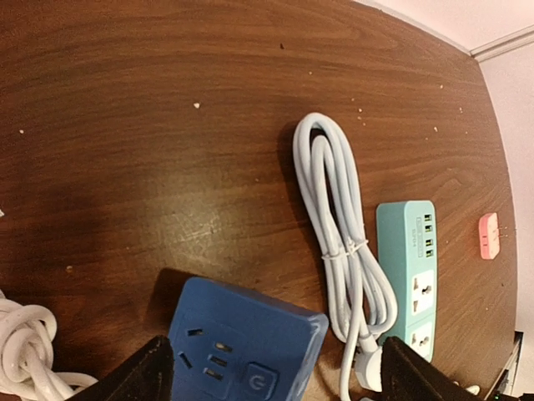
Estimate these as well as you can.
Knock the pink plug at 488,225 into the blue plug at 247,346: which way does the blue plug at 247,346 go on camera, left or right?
left
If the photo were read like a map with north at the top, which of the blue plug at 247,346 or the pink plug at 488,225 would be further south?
the blue plug
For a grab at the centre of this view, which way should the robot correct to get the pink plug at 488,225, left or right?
right
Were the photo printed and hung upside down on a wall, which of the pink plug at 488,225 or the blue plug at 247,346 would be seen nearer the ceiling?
the blue plug
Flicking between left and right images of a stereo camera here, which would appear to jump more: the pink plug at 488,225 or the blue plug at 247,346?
the blue plug
